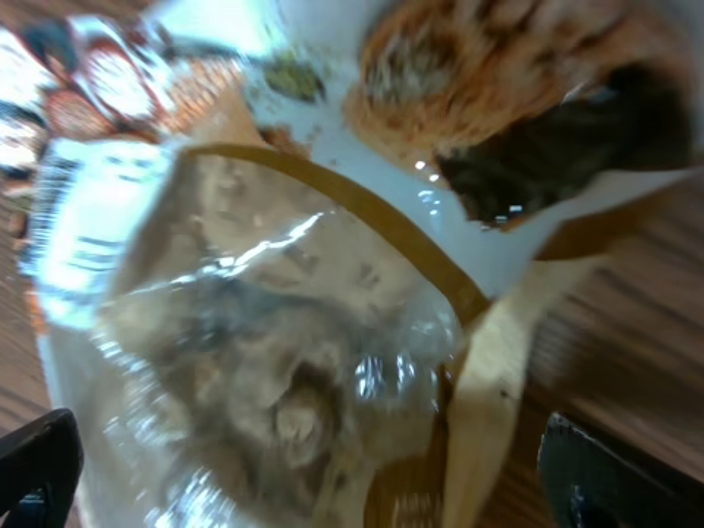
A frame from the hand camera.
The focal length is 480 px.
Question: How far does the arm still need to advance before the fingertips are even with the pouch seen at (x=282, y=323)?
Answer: around 21 millimeters

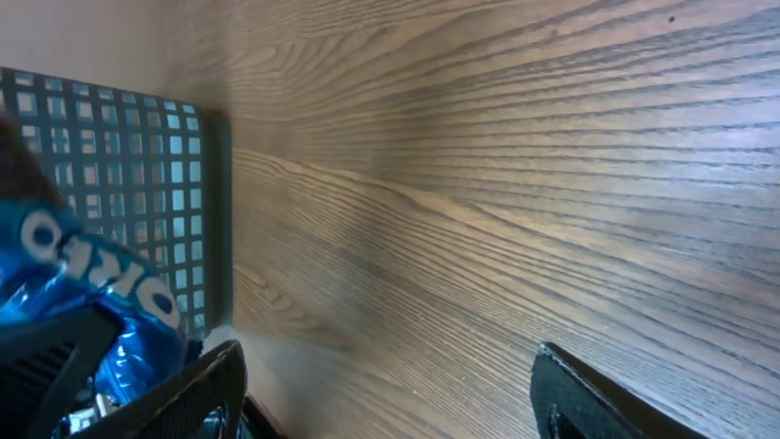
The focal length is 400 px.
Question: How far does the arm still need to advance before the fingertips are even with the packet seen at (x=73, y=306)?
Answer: around 56 millimeters

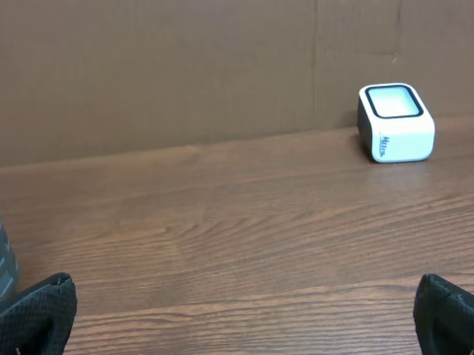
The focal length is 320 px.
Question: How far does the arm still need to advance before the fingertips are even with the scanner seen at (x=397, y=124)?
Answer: around 377 millimeters

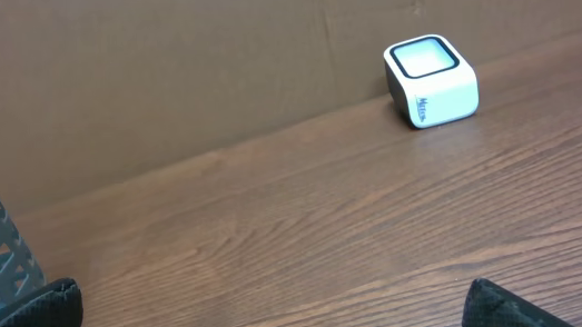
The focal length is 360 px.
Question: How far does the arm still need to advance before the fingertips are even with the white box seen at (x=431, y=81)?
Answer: around 394 millimeters

